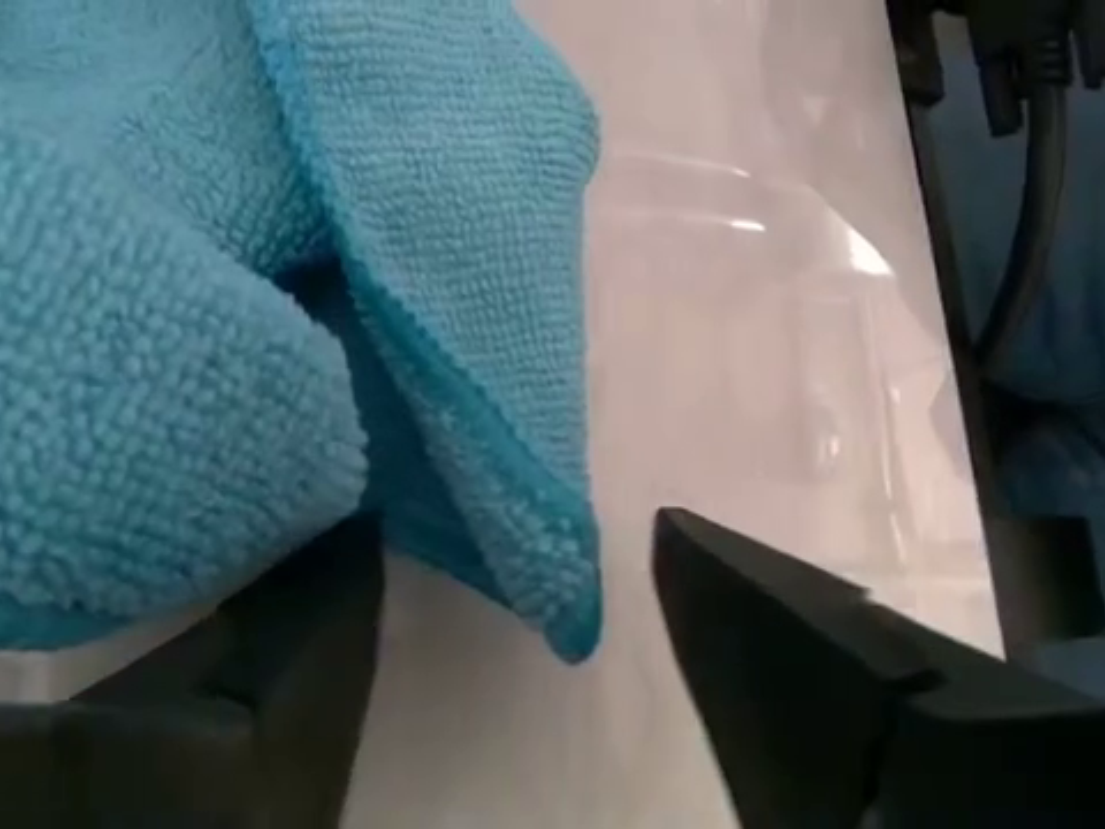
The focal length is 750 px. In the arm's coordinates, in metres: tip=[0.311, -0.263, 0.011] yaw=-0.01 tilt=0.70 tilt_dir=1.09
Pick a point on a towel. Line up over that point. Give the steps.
Towel: at (164, 438)
Spot straight below the gripper: (512, 551)
Gap right in the image ≈ -0.049 m
Gap up in the image ≈ 0.006 m
Image right, in the arm's axes = (cos(yaw), sin(yaw)) = (cos(-0.01), sin(-0.01)) = (1.000, -0.010)
Image up, in the arm's axes = (-sin(yaw), cos(yaw)) = (0.010, 1.000)
Move = gap right × image right + gap up × image up = -0.049 × (1.000, -0.010) + 0.006 × (0.010, 1.000) = (-0.049, 0.006) m
Target = tip + move = (0.311, -0.263) + (-0.049, 0.006) = (0.262, -0.257) m
Distance to move = √((-0.049)² + 0.006²) = 0.049 m
Lined up already (within 0.02 m)? 0.049 ≥ 0.02, so no
